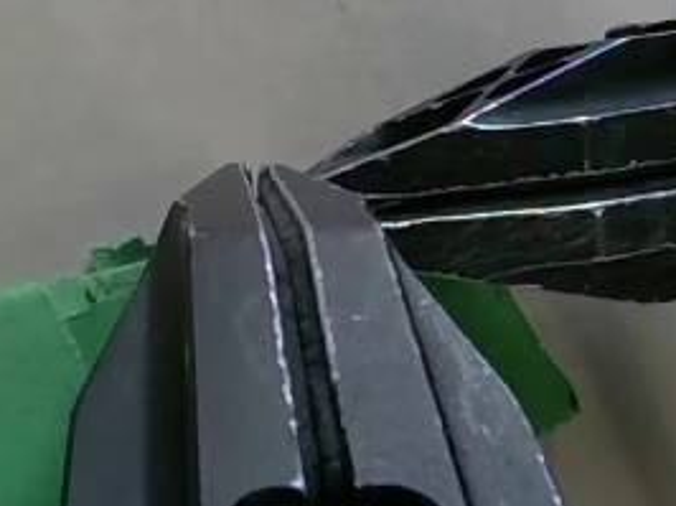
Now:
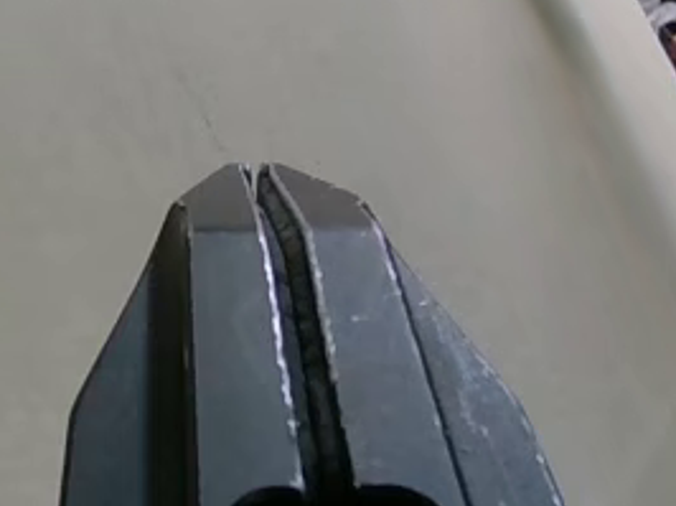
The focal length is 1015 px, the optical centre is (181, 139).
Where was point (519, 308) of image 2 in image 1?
out of view
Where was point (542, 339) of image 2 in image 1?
out of view
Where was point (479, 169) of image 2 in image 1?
out of view
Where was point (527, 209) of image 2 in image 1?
out of view
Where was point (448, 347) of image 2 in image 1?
on the gripper
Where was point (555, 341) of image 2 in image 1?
out of view
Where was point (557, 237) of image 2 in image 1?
out of view
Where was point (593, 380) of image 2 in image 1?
out of view
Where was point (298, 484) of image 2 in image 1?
on the gripper
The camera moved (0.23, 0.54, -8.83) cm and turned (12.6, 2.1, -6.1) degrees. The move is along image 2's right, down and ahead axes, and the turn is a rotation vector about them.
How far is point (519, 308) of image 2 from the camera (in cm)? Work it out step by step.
Match in image 1: out of view, so can't triangulate
Depth ~ 30.6 cm
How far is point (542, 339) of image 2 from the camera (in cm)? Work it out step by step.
Match in image 1: out of view, so can't triangulate
Depth ~ 30.8 cm
